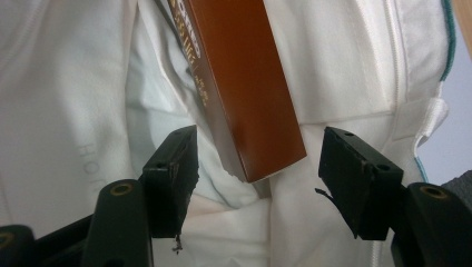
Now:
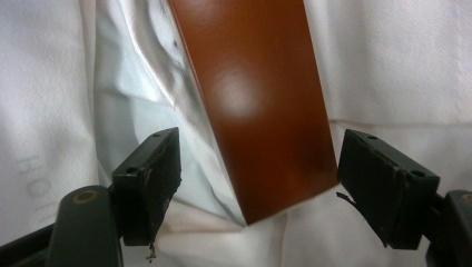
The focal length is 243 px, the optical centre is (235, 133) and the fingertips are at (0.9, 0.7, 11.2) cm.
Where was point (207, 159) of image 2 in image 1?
[210, 156]
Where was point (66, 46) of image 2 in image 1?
[114, 69]
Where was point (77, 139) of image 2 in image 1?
[117, 135]
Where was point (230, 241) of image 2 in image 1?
[229, 219]
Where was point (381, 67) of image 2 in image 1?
[325, 83]
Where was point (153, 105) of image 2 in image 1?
[166, 115]
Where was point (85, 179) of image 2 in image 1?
[122, 165]
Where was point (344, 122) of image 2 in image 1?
[307, 125]
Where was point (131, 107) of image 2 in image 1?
[149, 118]
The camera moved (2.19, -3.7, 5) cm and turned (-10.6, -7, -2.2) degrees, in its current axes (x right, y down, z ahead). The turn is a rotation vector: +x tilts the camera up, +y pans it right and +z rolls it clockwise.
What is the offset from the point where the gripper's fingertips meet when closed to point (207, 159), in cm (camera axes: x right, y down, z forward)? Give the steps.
Same point in image 1: (210, 156)
Lens distortion: small
With the camera's turn undone = (210, 156) rotated by (10.6, 7, 2.2) degrees = (240, 110)
Shift in y = 110 - 159 = -49 px
Pixels from centre = 110 - 133 = -23 px
Depth = (focal length * move down - pixels from centre * move ahead) / shift = (243 * (-3.7) - (-23) * 5) / (-49) = (-899.1 - (-115)) / (-49) = -784.1 / (-49) = 16.0 cm
Right of the camera = (x - centre x) * depth / focal length = (207 - 235) * 16.0 / 243 = -1.8 cm
Down from the camera = (y - centre y) * depth / focal length = (159 - 133) * 16.0 / 243 = 1.7 cm
Offset = (right, down, depth) - fingertips = (-1.8, 1.7, 16.0) - (0.9, 0.7, 11.2) = (-2.7, 1.0, 4.8) cm
Between the fingers? no
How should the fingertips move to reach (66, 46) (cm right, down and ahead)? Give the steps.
Same point in image 1: (114, 69)
Lens distortion: small
With the camera's turn undone = (114, 69) rotated by (10.6, 7, 2.2) degrees = (146, 18)
Shift in x = 146 - 66 = 80 px
Pixels from centre = 146 - 235 = -89 px
Depth = (focal length * move right - pixels from centre * move ahead) / shift = (243 * 2.19 - (-89) * 5) / 80 = (532.17 - (-445)) / 80 = 977.17 / 80 = 12.2 cm
Right of the camera = (x - centre x) * depth / focal length = (66 - 235) * 12.2 / 243 = -8.5 cm
Down from the camera = (y - centre y) * depth / focal length = (46 - 133) * 12.2 / 243 = -4.4 cm
Offset = (right, down, depth) - fingertips = (-8.5, -4.4, 12.2) - (0.9, 0.7, 11.2) = (-9.4, -5.1, 1.0) cm
Between the fingers? no
